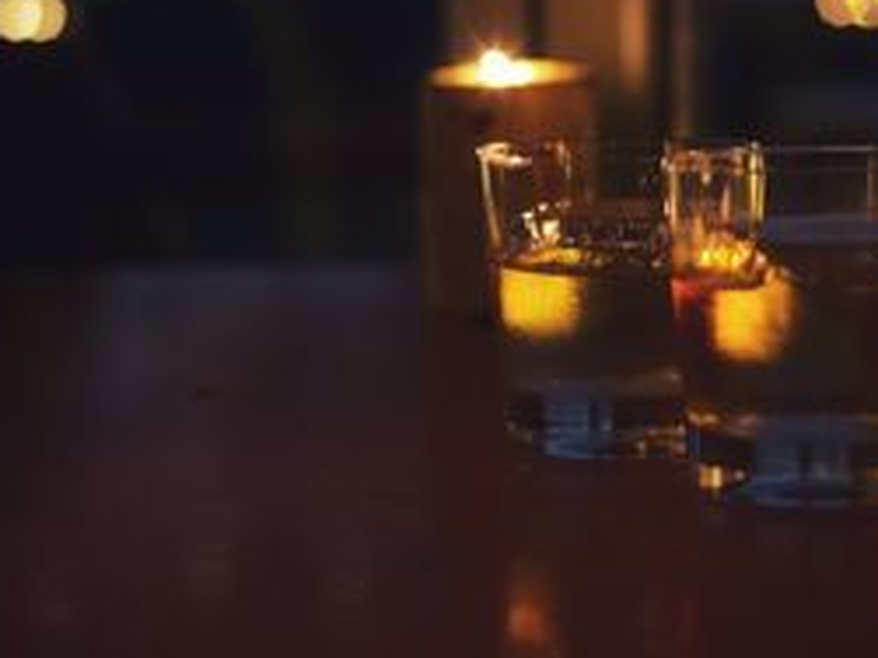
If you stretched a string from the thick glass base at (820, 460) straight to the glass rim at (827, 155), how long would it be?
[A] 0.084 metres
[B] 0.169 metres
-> A
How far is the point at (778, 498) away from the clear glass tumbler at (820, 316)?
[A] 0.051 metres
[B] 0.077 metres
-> A
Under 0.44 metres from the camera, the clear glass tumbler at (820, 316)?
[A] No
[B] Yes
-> A
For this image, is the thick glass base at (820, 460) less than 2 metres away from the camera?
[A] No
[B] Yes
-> B
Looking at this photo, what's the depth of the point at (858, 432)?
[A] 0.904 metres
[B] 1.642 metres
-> A
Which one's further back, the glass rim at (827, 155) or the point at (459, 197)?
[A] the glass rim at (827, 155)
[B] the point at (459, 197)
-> B
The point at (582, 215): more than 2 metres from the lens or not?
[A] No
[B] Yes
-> A
